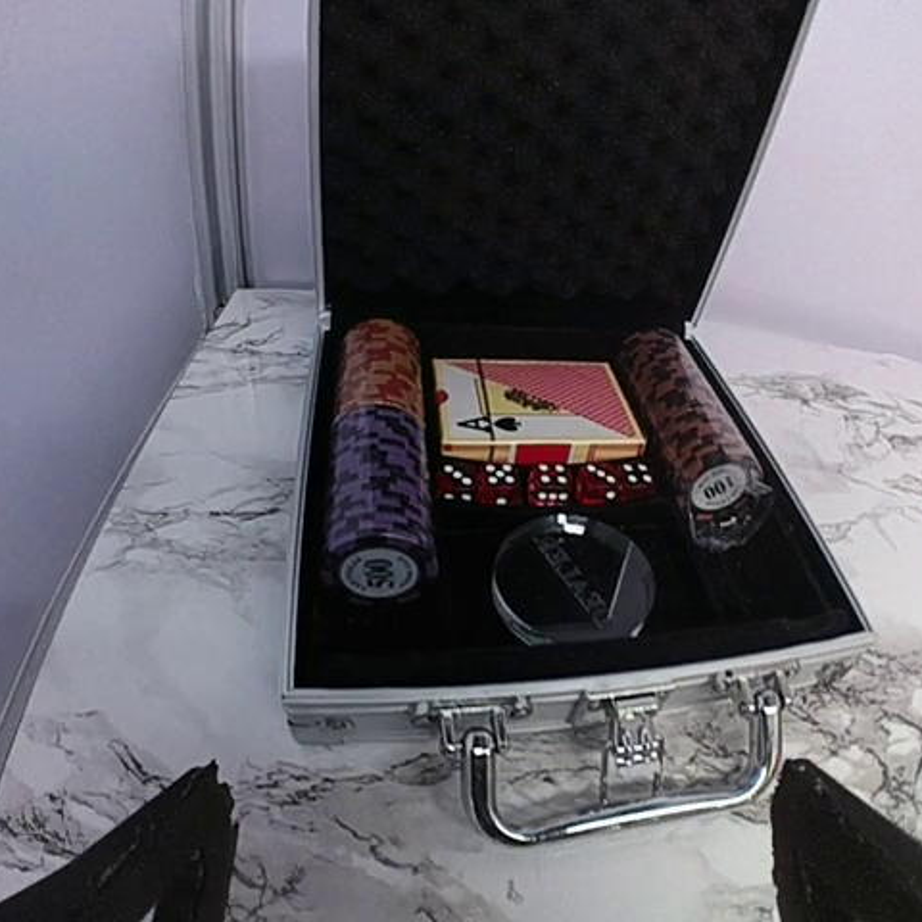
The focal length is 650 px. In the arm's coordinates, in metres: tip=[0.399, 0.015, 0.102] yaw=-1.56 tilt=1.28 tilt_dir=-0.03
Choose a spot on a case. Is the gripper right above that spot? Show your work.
Case: pixel (534, 164)
Spot straight below the gripper: (460, 911)
Offset right in the picture ≈ 0.015 m
Offset up in the picture ≈ 0.260 m
Picture right, in the arm's axes = (cos(yaw), sin(yaw)) = (cos(-1.56), sin(-1.56)) = (0.011, -1.000)
Picture up, in the arm's axes = (-sin(yaw), cos(yaw)) = (1.000, 0.011)
Move = offset right × picture right + offset up × picture up = 0.015 × (0.011, -1.000) + 0.260 × (1.000, 0.011) = (0.260, -0.012) m
Goal = tip + move = (0.399, 0.015) + (0.260, -0.012) = (0.659, 0.003) m
Length of the move = √(0.260² + (-0.012)²) = 0.260 m
Lined up (within 0.02 m)? 0.260 ≥ 0.02, so no
